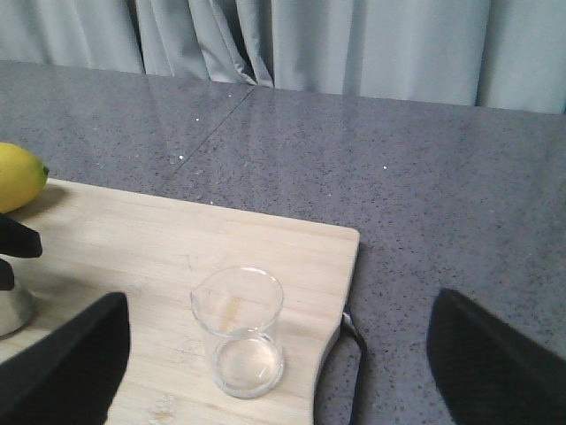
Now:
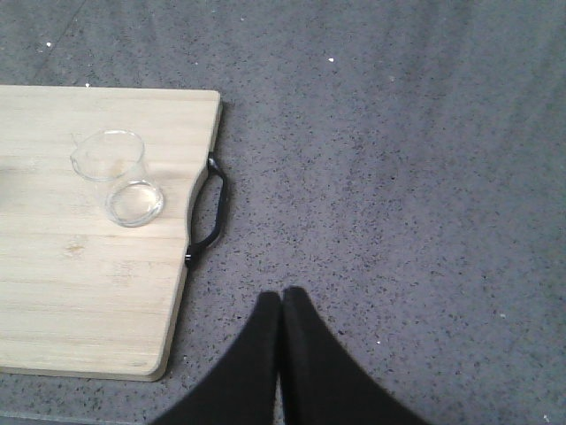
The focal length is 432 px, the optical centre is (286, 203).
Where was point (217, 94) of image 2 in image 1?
[357, 233]
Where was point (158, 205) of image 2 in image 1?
[278, 373]
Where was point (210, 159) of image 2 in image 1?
[345, 316]
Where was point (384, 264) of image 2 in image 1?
out of view
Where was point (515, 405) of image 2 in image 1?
out of view
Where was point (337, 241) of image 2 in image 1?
out of view
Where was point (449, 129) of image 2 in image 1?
out of view
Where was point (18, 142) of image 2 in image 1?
[129, 256]
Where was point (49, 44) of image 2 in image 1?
[181, 157]
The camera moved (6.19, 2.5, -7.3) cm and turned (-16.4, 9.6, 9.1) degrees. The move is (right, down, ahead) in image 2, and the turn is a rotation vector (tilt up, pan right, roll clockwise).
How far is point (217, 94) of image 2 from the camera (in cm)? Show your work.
Same point in image 1: (357, 233)
Lens distortion: small
Without the rotation = (357, 233) rotated by (16.4, -9.6, -9.1) degrees = (279, 102)
Parallax in x = 279 − 217 = 62 px
Pixels from centre = 279 − 286 = -7 px
Depth = (focal length × move right − pixels from centre × move ahead) ÷ parallax = (432 × 6.19 − (-7) × (-7.3)) ÷ 62 = (2674.08 − 51.1) ÷ 62 = 2622.98 ÷ 62 = 42.3 cm
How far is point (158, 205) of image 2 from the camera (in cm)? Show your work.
Same point in image 1: (278, 373)
Lens distortion: small
Without the rotation = (278, 373) rotated by (16.4, -9.6, -9.1) degrees = (224, 248)
Parallax in x = 224 − 158 = 66 px
Pixels from centre = 224 − 286 = -62 px
Depth = (focal length × move right − pixels from centre × move ahead) ÷ parallax = (432 × 6.19 − (-62) × (-7.3)) ÷ 66 = (2674.08 − 452.6) ÷ 66 = 2221.48 ÷ 66 = 33.7 cm
